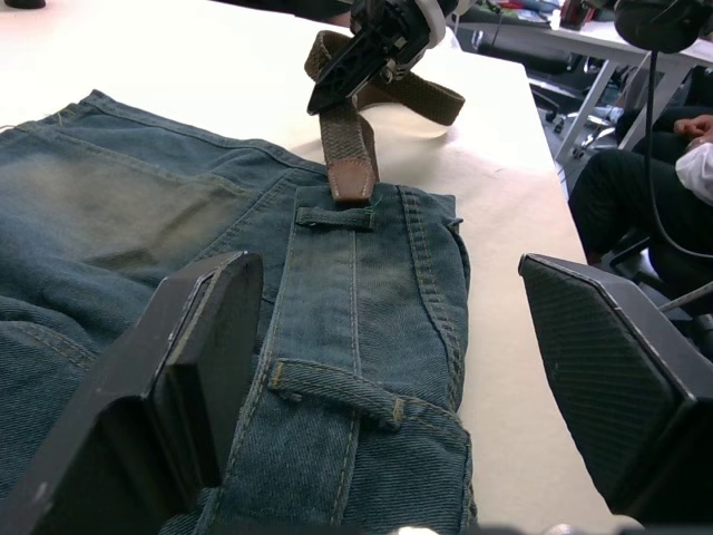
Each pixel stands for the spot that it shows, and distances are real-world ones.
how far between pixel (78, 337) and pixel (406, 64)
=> 10.8 inches
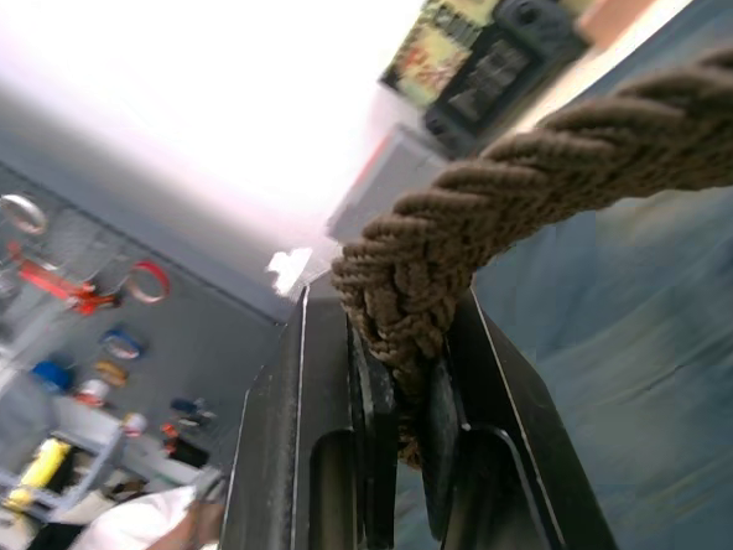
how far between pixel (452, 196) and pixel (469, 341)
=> 0.8 inches
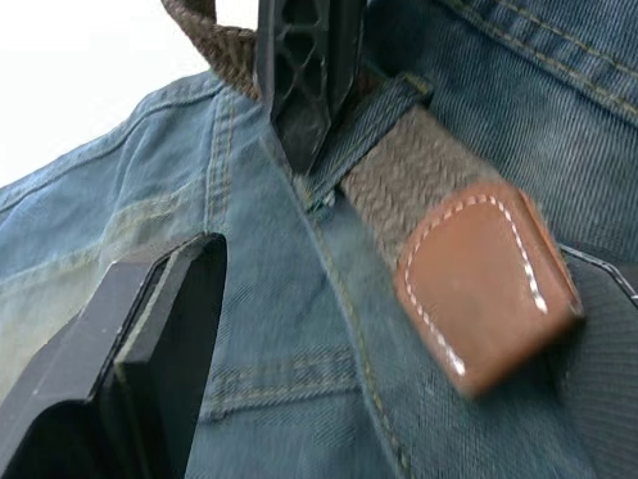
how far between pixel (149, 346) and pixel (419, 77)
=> 4.6 inches
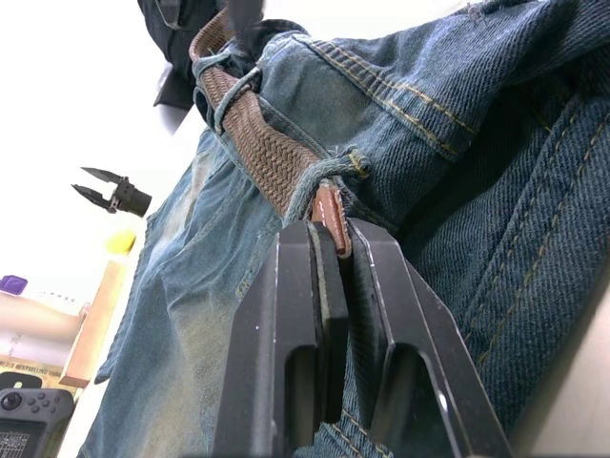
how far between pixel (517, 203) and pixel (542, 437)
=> 2.2 inches
